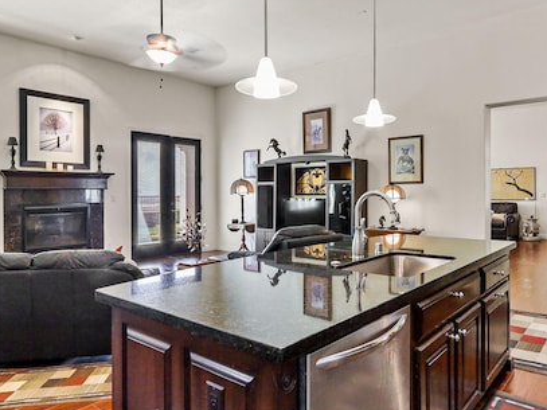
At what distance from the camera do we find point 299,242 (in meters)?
3.43

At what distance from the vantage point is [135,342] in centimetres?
152

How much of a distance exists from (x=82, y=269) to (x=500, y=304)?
2730mm

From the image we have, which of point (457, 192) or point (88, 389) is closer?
point (88, 389)

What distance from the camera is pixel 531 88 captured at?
4.67m

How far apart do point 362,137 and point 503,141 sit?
607cm

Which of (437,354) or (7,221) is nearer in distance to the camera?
(437,354)

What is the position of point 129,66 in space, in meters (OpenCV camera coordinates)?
(-2.43, -2.38, 7.32)

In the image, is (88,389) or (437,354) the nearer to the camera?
(437,354)

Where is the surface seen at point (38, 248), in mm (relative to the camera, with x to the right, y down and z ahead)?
(-3282, 592, 6288)

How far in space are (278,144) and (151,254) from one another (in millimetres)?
2998

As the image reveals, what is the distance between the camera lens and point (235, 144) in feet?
27.3

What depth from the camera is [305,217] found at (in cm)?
703

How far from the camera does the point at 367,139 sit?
20.8 feet

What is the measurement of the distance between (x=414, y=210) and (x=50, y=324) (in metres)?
4.56

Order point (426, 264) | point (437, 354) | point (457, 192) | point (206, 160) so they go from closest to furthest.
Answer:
point (437, 354) < point (426, 264) < point (457, 192) < point (206, 160)

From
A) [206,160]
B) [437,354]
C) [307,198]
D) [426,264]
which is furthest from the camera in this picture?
[206,160]

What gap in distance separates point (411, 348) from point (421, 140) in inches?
185

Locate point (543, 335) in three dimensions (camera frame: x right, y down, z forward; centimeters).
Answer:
(223, 108, 329)

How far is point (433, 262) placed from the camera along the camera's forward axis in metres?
2.19

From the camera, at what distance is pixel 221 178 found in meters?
8.65

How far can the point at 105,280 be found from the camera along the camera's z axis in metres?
3.02

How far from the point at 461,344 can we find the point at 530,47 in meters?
4.36
